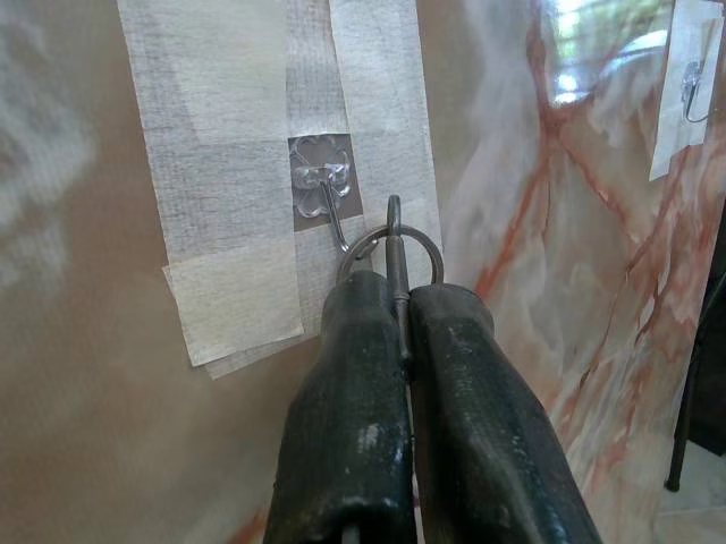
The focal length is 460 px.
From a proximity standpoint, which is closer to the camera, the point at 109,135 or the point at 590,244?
the point at 109,135

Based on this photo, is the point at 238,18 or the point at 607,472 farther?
the point at 607,472

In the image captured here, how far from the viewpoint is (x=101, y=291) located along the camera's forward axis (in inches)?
3.73

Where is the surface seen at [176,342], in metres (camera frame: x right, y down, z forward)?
(-0.045, 0.017, 0.107)

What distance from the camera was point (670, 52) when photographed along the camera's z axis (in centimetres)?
25.2

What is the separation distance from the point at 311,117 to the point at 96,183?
0.172ft

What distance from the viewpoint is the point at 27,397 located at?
9.0 centimetres

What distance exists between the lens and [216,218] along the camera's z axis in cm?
10.7

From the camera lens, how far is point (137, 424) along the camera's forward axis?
106 millimetres

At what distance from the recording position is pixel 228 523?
0.13 m

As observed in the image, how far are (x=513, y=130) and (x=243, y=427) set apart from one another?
0.461 feet

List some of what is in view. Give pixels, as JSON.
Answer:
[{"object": "key ring", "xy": [438, 258]}]

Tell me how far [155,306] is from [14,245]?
0.094ft

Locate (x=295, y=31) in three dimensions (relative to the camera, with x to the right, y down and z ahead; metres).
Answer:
(-0.017, -0.057, 0.109)

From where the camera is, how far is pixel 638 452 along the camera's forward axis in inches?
16.55

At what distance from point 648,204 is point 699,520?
101.8 cm

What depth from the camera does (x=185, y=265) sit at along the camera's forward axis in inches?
4.13

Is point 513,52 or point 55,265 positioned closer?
point 55,265
